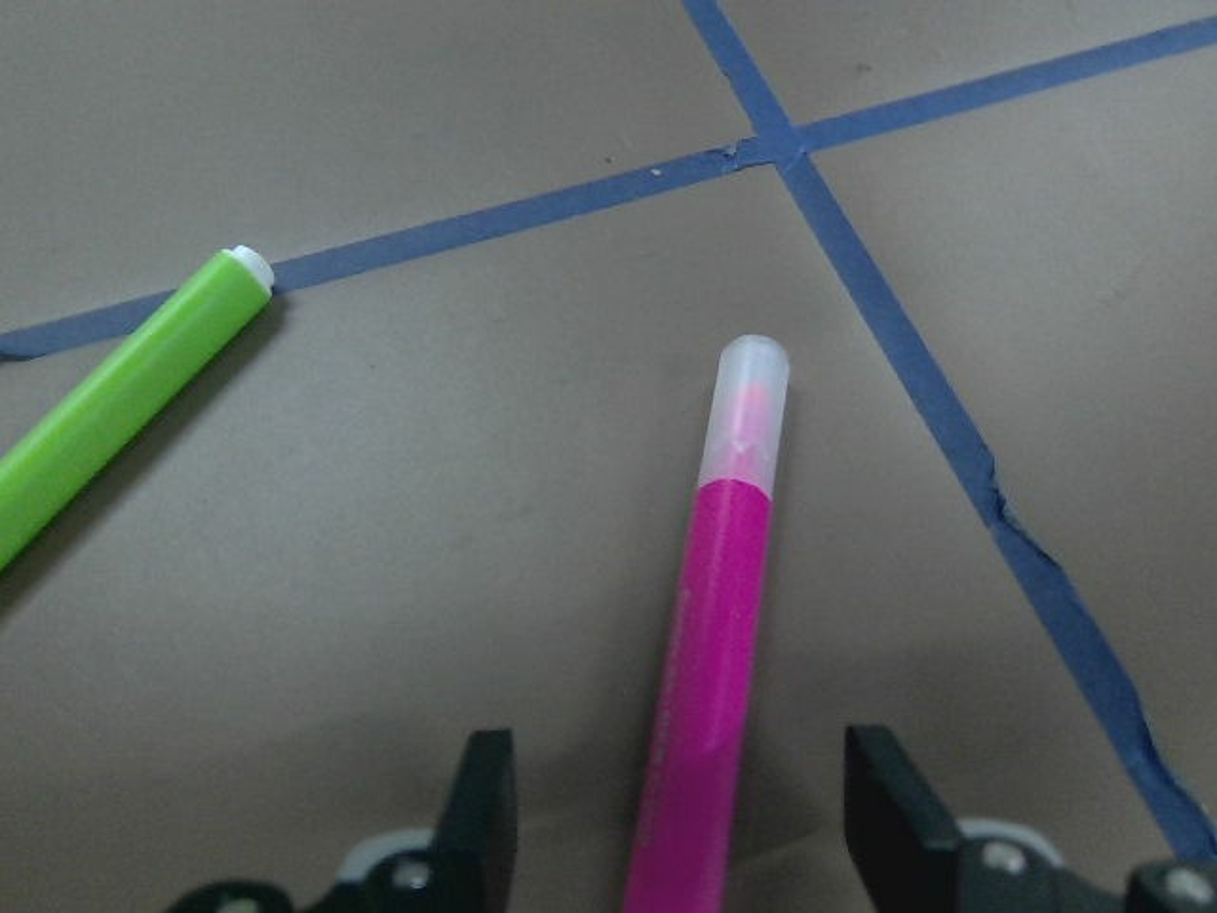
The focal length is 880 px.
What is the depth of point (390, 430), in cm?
20.0
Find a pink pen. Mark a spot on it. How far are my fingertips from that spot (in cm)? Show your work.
Where the fingertips would meet: at (677, 775), depth ≈ 16.0 cm
Pink pen: at (677, 866), depth ≈ 14.8 cm
Ahead = object depth - fingertip depth = 14.8 - 16.0 = -1.2 cm
Right of the fingertips ≈ -0.1 cm
Down from the fingertips ≈ 1.1 cm
Distance = sqrt(ahead^2 + right^2 + down^2) = sqrt((-1.2)^2 + (-0.1)^2 + 1.1^2) = 1.6 cm
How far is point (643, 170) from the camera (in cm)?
23.4
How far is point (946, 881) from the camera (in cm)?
11.0
